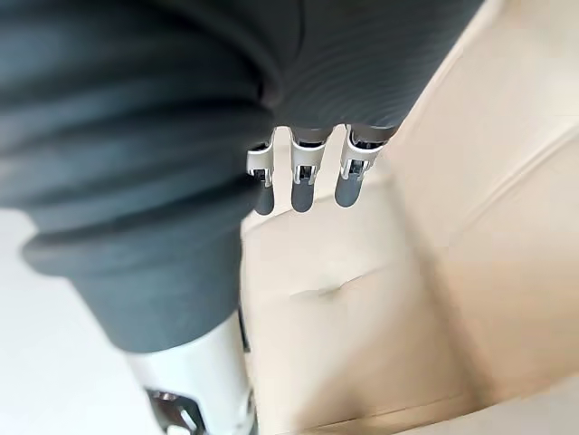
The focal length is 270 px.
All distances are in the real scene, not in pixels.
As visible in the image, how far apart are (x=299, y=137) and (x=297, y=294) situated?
465 mm

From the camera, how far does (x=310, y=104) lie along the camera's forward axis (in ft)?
0.241

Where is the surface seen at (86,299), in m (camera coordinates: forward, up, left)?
(0.064, -0.017, 0.046)

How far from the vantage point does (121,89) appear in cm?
4.1

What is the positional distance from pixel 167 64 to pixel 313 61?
33mm

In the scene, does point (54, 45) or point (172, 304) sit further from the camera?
point (172, 304)

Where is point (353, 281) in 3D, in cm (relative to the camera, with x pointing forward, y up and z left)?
(53.5, -10.4, -13.8)

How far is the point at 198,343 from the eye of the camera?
0.071 m

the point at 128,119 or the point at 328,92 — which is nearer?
the point at 128,119

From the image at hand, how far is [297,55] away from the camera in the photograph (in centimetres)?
5.9

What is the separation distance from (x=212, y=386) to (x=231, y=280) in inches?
1.21

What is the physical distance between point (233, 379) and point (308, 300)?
0.487m

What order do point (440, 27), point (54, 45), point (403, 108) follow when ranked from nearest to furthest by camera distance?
1. point (54, 45)
2. point (440, 27)
3. point (403, 108)

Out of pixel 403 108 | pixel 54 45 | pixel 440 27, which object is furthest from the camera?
pixel 403 108

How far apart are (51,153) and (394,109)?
8.2cm

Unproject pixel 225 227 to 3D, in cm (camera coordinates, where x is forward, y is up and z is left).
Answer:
(6.3, 0.0, 1.3)

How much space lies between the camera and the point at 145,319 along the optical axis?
64mm

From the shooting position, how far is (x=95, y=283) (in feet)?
0.193

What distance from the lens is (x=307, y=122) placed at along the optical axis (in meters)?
0.081

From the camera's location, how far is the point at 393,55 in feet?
0.203

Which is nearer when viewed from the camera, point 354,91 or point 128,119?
point 128,119

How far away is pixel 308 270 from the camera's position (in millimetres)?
578
